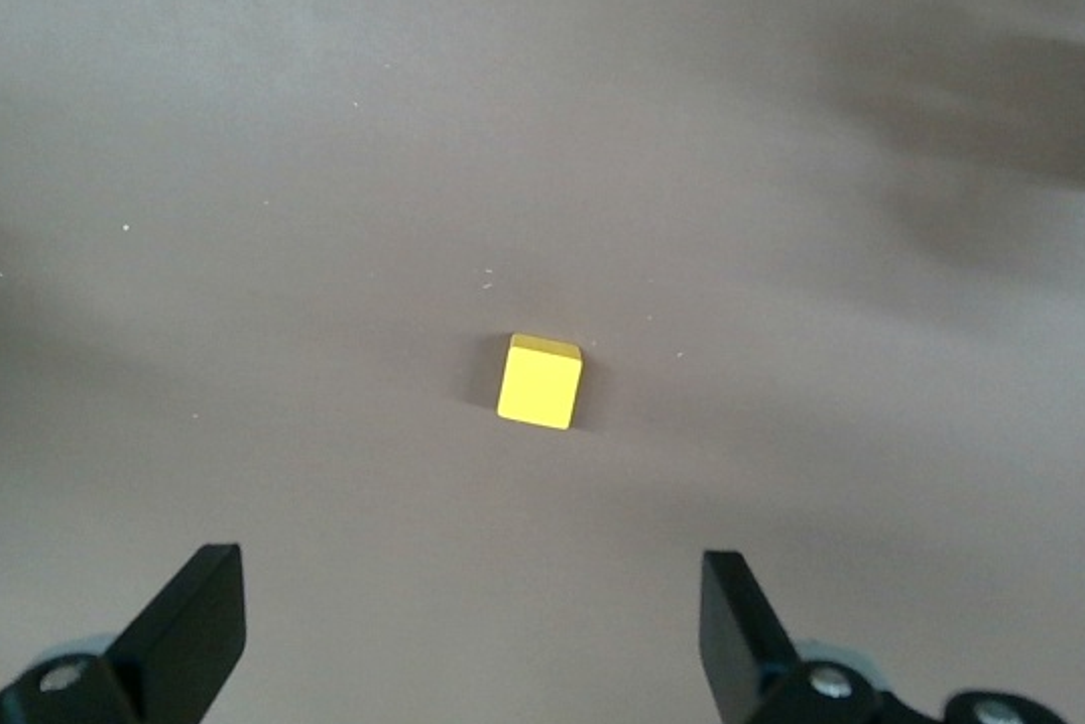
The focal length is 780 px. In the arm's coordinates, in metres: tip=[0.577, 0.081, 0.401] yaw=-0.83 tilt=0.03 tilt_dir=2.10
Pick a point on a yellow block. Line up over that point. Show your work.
Yellow block: pixel (541, 372)
Spot straight below the gripper: (529, 307)
Offset right in the image ≈ 0.008 m
Offset up in the image ≈ -0.037 m
Image right, in the arm's axes = (cos(yaw), sin(yaw)) = (cos(-0.83), sin(-0.83)) = (0.675, -0.738)
Image up, in the arm's axes = (-sin(yaw), cos(yaw)) = (0.738, 0.675)
Move = offset right × image right + offset up × image up = 0.008 × (0.675, -0.738) + (-0.037) × (0.738, 0.675) = (-0.022, -0.031) m
Goal = tip + move = (0.577, 0.081) + (-0.022, -0.031) = (0.555, 0.050) m
Distance to move = √((-0.022)² + (-0.031)²) = 0.038 m
Lined up before the move (within 0.02 m)? 0.038 ≥ 0.02, so no
